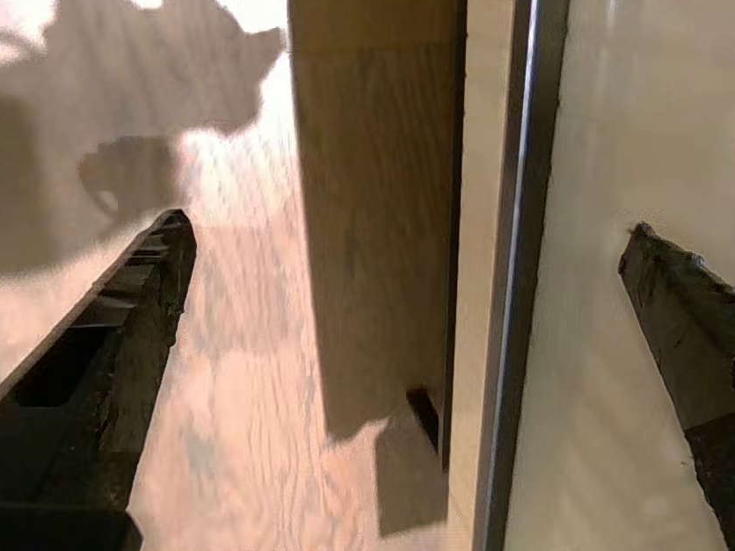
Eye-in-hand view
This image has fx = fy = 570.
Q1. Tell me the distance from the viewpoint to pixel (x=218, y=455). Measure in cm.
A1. Approximately 55.5 centimeters.

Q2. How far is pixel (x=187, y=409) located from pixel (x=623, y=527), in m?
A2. They're about 0.394 meters apart.

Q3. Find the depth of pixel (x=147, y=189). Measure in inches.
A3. Pixel (x=147, y=189) sits about 16.4 inches away.

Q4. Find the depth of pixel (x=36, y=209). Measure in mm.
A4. It's about 403 millimeters away.

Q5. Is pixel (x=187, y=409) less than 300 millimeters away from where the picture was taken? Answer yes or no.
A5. No

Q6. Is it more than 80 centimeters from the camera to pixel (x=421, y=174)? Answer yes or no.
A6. No

